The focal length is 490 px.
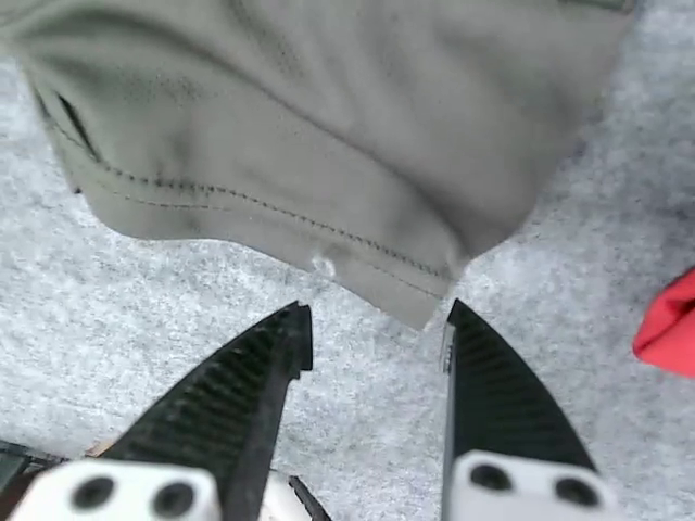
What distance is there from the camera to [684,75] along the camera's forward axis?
4.18 inches

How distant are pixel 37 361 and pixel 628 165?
225mm

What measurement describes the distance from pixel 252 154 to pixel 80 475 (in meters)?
0.08

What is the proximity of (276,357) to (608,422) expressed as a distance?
0.14 meters

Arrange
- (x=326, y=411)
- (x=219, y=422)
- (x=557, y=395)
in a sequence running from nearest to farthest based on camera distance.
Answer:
(x=219, y=422) < (x=557, y=395) < (x=326, y=411)

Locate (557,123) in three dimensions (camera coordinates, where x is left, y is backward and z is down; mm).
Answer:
(-50, -116, -31)

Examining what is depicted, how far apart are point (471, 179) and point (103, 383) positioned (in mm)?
173

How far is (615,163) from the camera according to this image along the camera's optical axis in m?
0.12

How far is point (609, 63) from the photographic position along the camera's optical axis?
10.7cm

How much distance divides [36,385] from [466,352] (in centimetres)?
19.8

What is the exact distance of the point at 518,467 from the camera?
0.08m

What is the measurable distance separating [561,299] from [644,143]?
0.05 meters

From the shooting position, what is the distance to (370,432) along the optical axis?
8.01 inches

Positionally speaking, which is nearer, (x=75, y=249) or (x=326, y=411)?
(x=75, y=249)

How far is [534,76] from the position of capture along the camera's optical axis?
110 millimetres

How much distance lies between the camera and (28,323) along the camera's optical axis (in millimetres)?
192

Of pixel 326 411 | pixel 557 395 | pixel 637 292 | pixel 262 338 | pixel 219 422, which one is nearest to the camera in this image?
pixel 219 422

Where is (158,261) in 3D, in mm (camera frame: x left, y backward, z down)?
(60, -161, 2)

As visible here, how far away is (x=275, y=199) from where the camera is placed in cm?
13.5

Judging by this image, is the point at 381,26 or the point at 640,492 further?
the point at 640,492

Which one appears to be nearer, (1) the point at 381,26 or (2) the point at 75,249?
(1) the point at 381,26

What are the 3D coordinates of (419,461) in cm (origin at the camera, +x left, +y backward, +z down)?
(-3.3, -21.3, 8.9)

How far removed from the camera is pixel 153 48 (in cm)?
11.8
